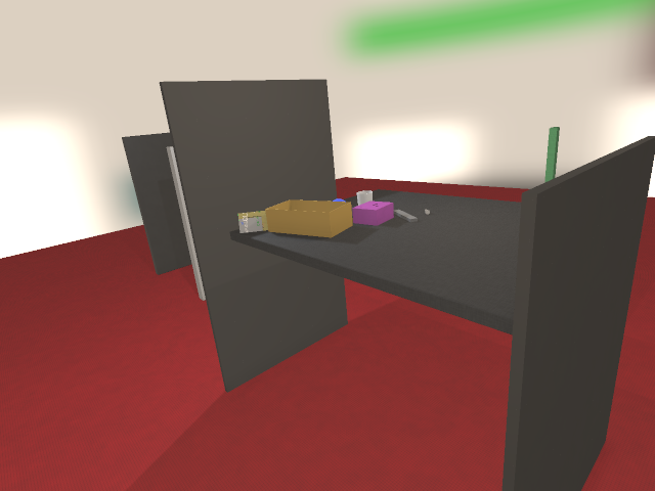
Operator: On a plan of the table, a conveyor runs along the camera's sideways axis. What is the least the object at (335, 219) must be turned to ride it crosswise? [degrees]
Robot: 56
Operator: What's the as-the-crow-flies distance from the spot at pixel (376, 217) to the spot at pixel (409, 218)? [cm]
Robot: 10.6
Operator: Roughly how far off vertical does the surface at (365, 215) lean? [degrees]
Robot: 1
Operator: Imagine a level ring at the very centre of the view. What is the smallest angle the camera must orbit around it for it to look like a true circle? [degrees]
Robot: 72
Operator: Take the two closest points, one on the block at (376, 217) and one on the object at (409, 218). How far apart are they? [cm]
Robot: 1.9
